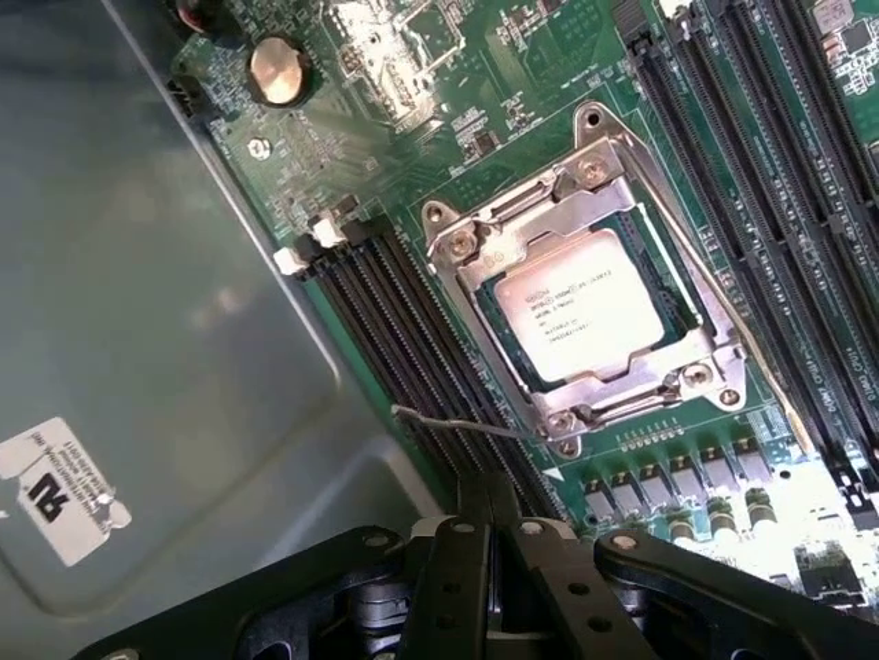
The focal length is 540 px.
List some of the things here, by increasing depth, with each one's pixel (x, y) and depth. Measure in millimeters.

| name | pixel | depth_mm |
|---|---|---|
| black memory slot | [735, 25] | 130 |
| black memory slot | [694, 55] | 134 |
| black memory slot | [650, 63] | 138 |
| metal CPU socket | [580, 305] | 165 |
| silver CPU processor | [554, 301] | 167 |
| green motherboard | [345, 127] | 179 |
| black memory slot | [375, 289] | 196 |

